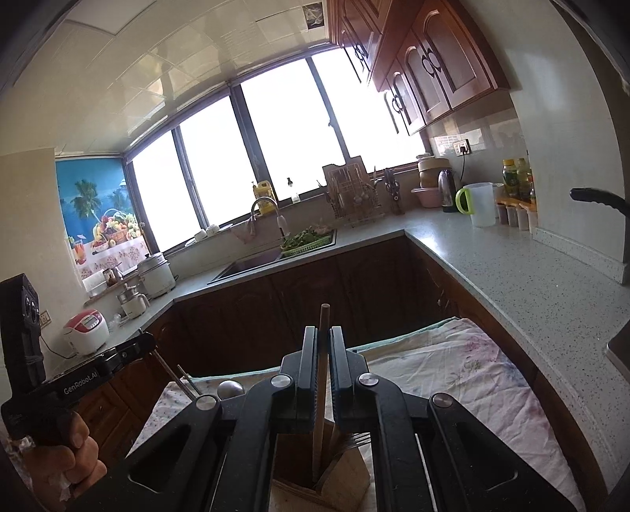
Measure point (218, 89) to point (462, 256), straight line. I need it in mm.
Close to 2138 mm.
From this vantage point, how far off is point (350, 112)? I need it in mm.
Somewhere near 1560 mm.
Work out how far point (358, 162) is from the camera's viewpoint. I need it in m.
About 1.479 m.
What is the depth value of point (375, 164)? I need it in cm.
About 165.9 cm.
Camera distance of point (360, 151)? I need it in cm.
That's 165.0 cm.
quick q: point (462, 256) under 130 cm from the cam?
yes
